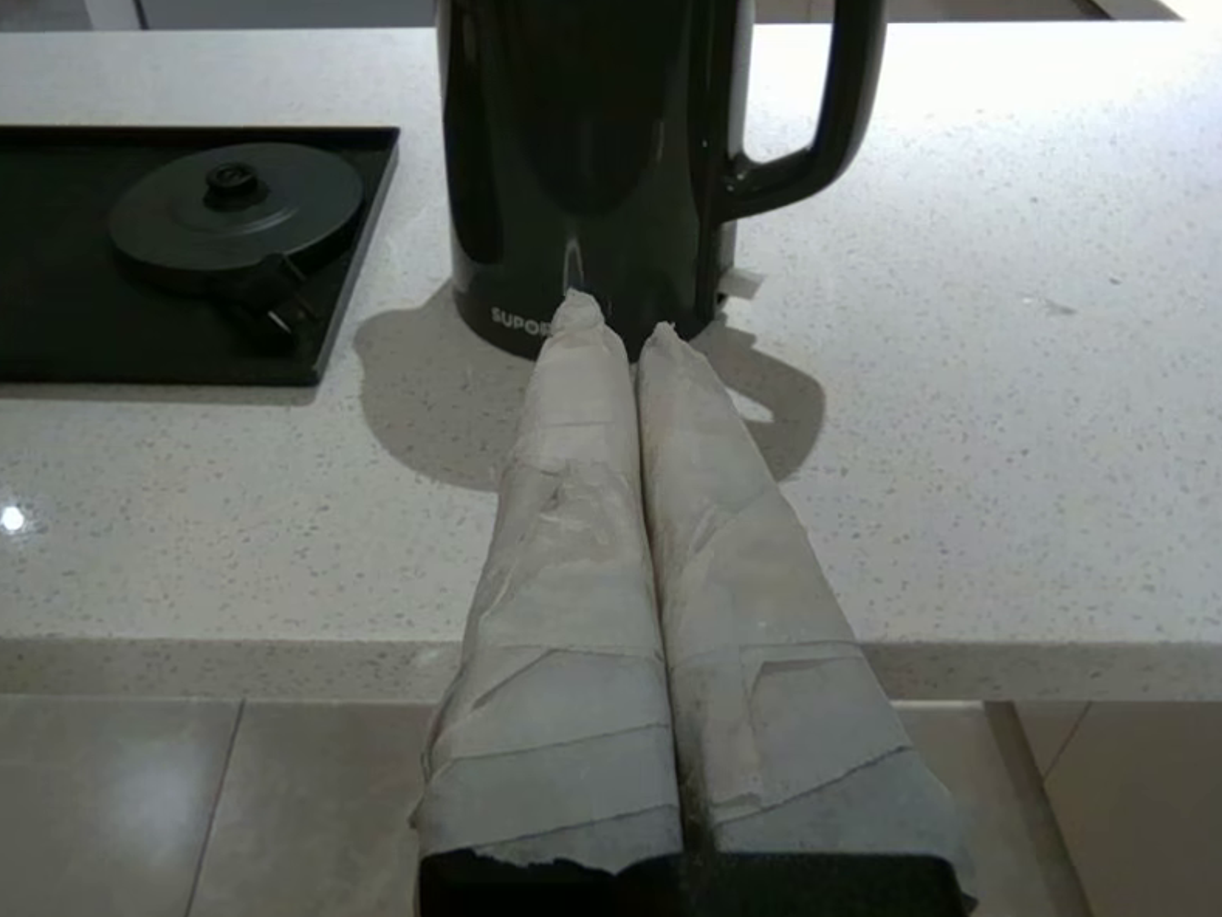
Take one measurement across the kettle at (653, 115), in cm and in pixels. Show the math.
True span ≈ 17.5 cm
Edges: (442, 115), (871, 115)
Span in the image = 871 - 442 = 429 px
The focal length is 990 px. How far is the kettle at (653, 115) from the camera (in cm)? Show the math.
Distance = focal length · true span / span in the image = 990 · 17.5 / 429 = 40.4 cm
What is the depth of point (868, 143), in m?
0.624
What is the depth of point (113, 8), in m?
1.814
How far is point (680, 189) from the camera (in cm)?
41.5
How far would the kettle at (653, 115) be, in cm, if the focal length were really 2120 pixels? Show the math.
Distance = focal length · true span / span in the image = 2120 · 17.5 / 429 = 86.5 cm
